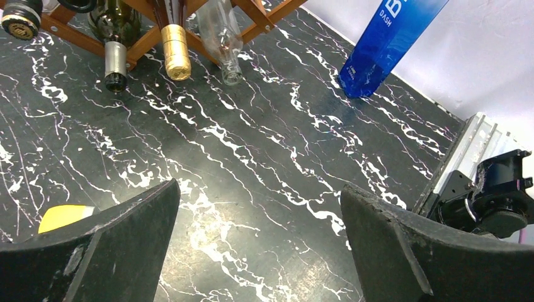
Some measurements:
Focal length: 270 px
Input: Which way does the blue bottle seen at (403, 17) slide in the picture if it's pulled away from the corked wine bottle seen at (169, 25), right or left?
Output: Right.
Input: With x increasing rightward, is the step dx from the corked wine bottle seen at (169, 25) to the image centre positive?
Output: Yes.
Input: Would cropping away the right half of this picture keep the part of the wine rack seen at (54, 21) in view?
Output: Yes.
Input: Which of left or right would make the claim 'the blue bottle seen at (403, 17) isn't on the gripper's ___' a lie, judging by the camera view?
Output: Right.
